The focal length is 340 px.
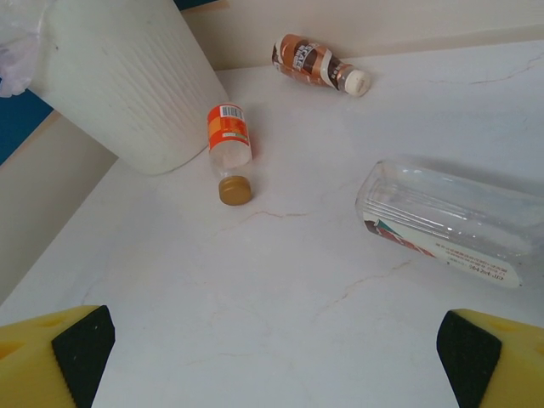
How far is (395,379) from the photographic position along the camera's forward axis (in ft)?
0.835

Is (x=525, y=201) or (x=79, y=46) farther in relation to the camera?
(x=79, y=46)

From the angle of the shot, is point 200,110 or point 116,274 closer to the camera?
point 116,274

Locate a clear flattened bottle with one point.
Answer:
(442, 219)

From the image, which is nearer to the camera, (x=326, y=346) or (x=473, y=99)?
(x=326, y=346)

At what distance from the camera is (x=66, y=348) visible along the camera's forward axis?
7.5 cm

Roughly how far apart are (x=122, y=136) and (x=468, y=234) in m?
0.452

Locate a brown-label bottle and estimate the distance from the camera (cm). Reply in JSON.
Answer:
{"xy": [313, 61], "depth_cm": 46.8}

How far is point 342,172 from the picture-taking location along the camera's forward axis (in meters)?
0.395

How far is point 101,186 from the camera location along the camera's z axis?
64.2 centimetres

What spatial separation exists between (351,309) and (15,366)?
0.275 meters

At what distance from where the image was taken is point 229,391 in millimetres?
307

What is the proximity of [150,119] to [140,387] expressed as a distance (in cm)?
34.0

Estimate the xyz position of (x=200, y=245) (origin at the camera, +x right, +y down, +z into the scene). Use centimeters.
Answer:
(-9.1, 5.3, 43.2)

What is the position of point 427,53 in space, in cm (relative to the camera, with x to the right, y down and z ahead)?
(21.0, -20.2, 44.2)

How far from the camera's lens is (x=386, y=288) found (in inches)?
11.66

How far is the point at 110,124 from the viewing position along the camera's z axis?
46.6 cm

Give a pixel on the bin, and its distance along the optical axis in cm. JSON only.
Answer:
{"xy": [127, 76], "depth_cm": 42.6}

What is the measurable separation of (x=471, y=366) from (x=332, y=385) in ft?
0.721

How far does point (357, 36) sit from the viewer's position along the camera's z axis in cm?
48.7

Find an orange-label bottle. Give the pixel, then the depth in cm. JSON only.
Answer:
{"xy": [229, 136], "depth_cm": 44.2}
